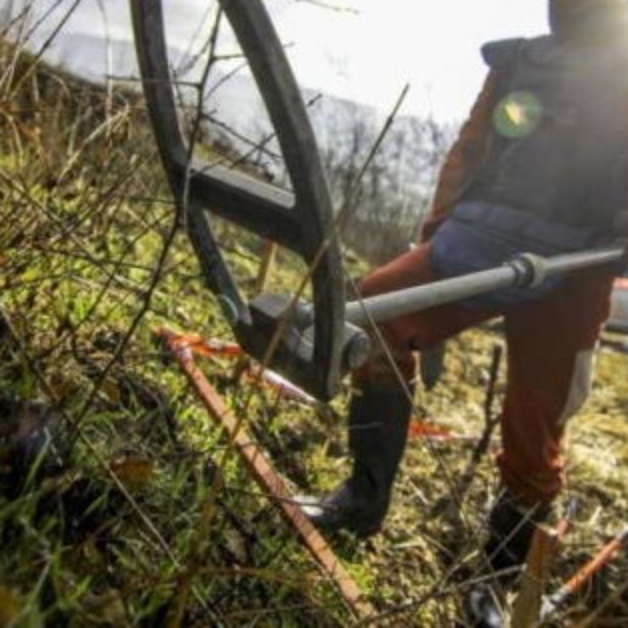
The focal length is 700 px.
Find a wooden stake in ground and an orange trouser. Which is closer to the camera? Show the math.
Wooden stake in ground: at (269, 479), depth ≈ 119.9 cm
Orange trouser: at (531, 363), depth ≈ 149.4 cm
Compare the depths: 119.9 < 149.4
Closer: wooden stake in ground
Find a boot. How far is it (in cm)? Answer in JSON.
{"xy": [369, 463], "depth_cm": 148.6}
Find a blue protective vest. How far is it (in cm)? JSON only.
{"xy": [561, 149], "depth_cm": 161.6}
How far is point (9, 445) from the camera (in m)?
0.79
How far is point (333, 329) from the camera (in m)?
0.88
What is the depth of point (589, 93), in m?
1.62
